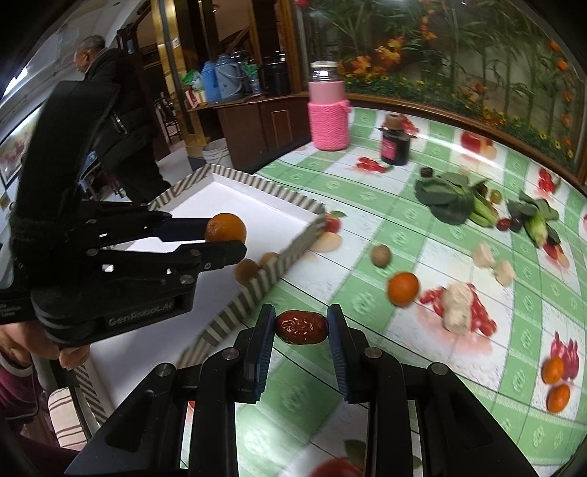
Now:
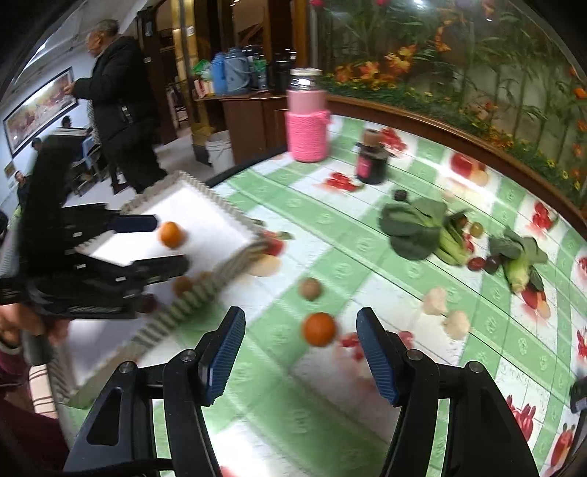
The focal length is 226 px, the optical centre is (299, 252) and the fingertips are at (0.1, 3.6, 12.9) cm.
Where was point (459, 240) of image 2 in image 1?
[487, 205]
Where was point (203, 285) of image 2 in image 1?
[271, 266]
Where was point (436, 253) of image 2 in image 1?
[471, 217]
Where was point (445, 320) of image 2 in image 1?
[495, 271]
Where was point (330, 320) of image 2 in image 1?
[414, 278]
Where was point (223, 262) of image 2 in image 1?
[293, 239]
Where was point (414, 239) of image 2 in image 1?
[452, 206]
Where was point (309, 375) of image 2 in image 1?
[401, 336]
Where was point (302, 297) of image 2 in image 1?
[373, 265]
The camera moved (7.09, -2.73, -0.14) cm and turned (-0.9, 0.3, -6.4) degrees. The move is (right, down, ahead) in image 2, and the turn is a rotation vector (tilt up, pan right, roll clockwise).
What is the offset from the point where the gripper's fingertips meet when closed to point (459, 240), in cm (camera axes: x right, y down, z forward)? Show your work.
Same point in image 1: (487, 205)
Lens distortion: too large to triangulate
Depth ≈ 23.6 cm
Right of the camera ≈ 20.3 cm
Down from the camera ≈ -1.5 cm
Offset = (right, down, depth) − fingertips = (20.3, -1.5, 23.6) − (0.1, 3.6, 12.9) = (20.2, -5.1, 10.7) cm
If I closed now, would that point be between the fingertips? no
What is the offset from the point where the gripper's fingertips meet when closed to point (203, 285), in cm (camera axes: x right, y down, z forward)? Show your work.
Same point in image 1: (271, 266)
Lens distortion: too large to triangulate
Depth ≈ 20.4 cm
Right of the camera ≈ -9.4 cm
Down from the camera ≈ 3.2 cm
Offset = (right, down, depth) − fingertips = (-9.4, 3.2, 20.4) − (0.1, 3.6, 12.9) = (-9.5, -0.4, 7.5) cm
If I closed now, would that point be between the fingertips? no
